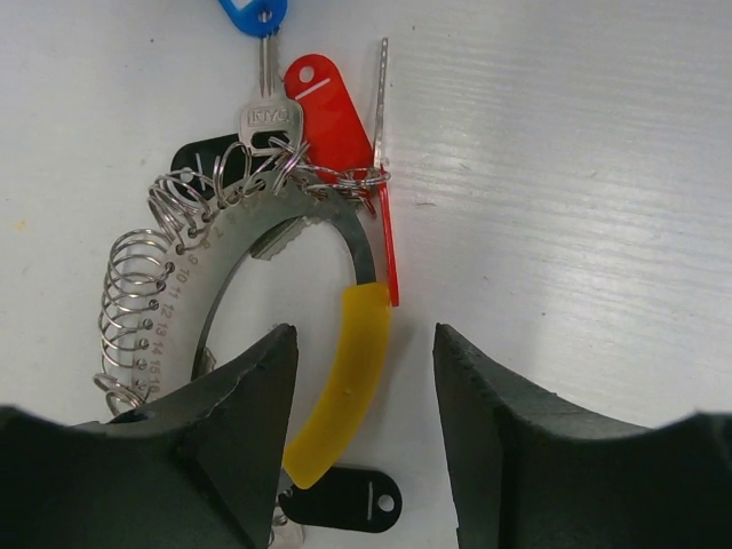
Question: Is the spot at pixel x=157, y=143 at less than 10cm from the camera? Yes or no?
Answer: No

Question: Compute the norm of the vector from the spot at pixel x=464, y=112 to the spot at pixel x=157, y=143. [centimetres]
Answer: My estimate is 11.5cm.

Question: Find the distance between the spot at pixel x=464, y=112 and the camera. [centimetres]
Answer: Roughly 15.5cm.

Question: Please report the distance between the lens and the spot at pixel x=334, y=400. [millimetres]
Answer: Somewhere near 163mm.

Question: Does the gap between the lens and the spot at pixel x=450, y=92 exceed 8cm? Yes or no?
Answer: Yes

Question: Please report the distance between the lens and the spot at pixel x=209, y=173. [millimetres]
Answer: That's 168mm.

